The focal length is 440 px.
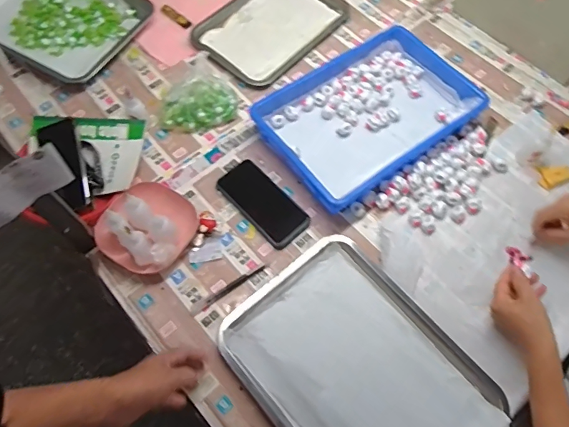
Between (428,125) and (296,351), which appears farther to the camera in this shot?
(428,125)

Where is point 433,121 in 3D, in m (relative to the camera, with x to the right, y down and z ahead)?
(0.268, -0.166, 0.801)

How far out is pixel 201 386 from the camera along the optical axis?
0.613 m

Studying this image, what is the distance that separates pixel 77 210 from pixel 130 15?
0.450 metres

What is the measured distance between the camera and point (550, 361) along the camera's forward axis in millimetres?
557

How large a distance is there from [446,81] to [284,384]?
0.614 metres

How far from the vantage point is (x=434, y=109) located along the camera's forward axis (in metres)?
0.813

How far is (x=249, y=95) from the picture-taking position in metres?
0.837

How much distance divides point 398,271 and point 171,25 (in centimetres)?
64.5

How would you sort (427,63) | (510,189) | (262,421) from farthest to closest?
(427,63), (510,189), (262,421)

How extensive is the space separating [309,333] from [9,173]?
0.440 metres

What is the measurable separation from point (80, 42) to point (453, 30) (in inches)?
29.79

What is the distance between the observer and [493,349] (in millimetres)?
639

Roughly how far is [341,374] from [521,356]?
24.8cm

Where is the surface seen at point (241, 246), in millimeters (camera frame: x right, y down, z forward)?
(-68, 51, 704)

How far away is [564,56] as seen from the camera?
81.8cm

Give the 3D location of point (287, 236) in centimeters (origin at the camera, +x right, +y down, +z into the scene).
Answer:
(0.4, 3.6, 71.4)

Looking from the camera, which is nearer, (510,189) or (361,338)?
(361,338)

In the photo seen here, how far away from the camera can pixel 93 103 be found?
806 mm

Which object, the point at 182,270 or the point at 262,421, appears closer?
the point at 262,421

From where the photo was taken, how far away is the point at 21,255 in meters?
1.382

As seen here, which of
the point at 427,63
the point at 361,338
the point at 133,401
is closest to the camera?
the point at 133,401

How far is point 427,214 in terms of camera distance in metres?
0.720
